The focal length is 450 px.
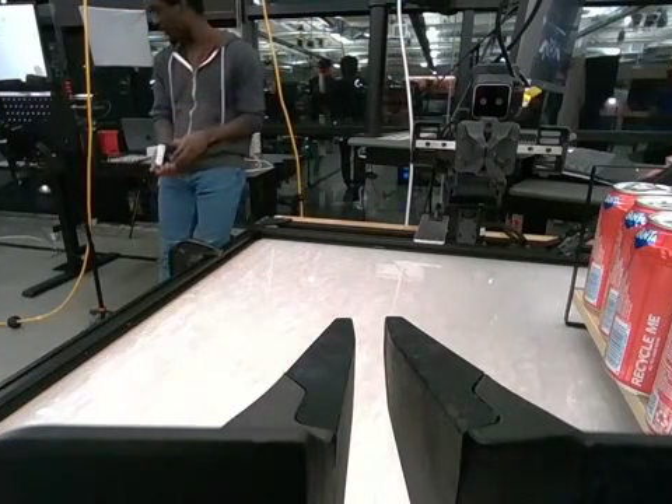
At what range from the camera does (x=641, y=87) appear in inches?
128.77

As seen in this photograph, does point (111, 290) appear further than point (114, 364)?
Yes

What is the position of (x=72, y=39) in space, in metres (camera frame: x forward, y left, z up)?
(2.326, 1.386, 1.113)

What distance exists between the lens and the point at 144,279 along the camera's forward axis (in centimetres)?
271.9

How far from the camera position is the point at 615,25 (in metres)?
3.172

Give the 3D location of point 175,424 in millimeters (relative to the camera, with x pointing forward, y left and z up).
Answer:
(344, 124, -134)

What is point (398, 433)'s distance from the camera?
9.0 cm

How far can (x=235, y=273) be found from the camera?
648mm

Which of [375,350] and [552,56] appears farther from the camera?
[552,56]

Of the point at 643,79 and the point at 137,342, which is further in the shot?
the point at 643,79

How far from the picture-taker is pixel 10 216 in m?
3.943

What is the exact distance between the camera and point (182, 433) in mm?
35

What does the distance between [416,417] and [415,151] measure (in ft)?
3.258

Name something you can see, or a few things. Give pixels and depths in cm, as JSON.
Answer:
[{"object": "person", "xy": [200, 126], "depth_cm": 175.6}]

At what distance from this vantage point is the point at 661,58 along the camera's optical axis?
3191 mm

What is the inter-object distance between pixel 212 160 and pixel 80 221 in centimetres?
164.4

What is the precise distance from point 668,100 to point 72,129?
3815mm

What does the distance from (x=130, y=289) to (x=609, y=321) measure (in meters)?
2.620
